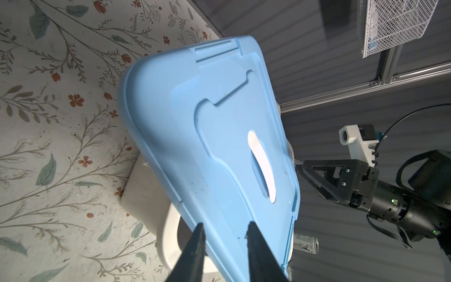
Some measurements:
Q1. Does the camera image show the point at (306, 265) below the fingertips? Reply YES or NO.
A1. YES.

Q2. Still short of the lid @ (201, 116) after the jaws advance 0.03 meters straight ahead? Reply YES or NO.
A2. YES

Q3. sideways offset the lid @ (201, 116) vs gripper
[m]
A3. It comes to 0.019 meters left.

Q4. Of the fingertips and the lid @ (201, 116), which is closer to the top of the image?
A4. The lid @ (201, 116) is closer to the top edge than the fingertips.

